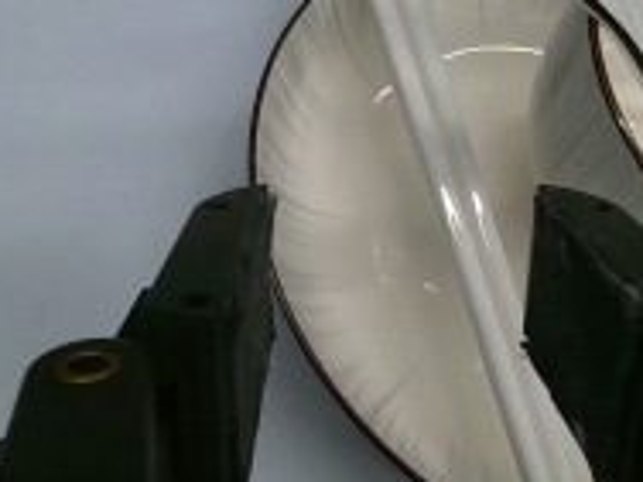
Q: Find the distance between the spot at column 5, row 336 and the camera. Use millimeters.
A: ~172 mm.
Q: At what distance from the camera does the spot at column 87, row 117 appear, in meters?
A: ~0.201 m.
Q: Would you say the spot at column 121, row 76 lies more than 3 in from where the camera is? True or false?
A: True.
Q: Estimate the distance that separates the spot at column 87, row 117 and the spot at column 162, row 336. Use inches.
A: ~5.4 in.
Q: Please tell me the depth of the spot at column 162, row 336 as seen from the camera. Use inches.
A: ~3.1 in.
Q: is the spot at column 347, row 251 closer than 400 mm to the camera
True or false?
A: True.
